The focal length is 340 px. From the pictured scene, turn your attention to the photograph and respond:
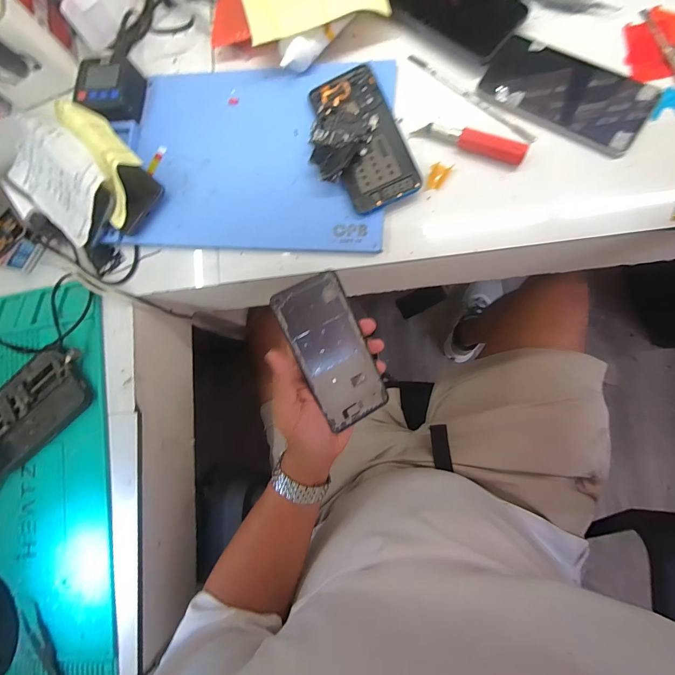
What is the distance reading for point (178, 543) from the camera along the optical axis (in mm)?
441

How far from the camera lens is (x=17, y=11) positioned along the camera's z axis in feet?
1.248

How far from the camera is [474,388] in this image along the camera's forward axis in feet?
1.725

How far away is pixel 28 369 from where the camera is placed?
39.2cm

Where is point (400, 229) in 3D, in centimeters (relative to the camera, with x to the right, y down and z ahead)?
(6.8, -11.5, 35.8)

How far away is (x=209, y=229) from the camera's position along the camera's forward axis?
0.394 m

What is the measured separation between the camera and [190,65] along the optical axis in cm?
42.8

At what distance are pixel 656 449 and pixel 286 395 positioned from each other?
1106mm

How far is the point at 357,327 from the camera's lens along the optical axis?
1.148 ft

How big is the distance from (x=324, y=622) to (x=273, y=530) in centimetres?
12.8

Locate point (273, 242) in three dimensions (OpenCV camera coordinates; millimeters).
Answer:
(-73, -107, 379)

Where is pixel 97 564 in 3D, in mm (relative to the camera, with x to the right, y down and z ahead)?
(-268, 253, 374)

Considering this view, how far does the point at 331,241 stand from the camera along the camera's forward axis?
0.364 meters

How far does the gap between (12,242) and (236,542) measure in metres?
0.439

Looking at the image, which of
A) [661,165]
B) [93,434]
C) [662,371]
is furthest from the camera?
[662,371]

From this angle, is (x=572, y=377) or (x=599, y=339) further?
(x=599, y=339)

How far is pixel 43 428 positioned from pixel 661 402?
1380 mm

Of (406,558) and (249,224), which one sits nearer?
(406,558)

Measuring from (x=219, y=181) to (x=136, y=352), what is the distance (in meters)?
0.225

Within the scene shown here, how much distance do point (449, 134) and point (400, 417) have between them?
1.411 ft

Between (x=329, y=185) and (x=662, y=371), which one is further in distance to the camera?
(x=662, y=371)

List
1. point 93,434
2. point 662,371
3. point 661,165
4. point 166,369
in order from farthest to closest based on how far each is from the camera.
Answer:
point 662,371, point 166,369, point 93,434, point 661,165

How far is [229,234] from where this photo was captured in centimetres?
39.1
